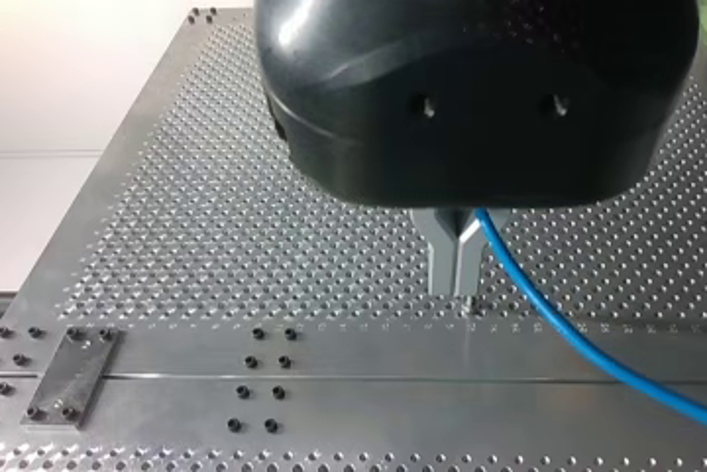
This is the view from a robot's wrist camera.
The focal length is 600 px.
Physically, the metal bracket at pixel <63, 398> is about 0.096 meters in length.
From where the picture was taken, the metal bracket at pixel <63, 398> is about 0.508 meters away.
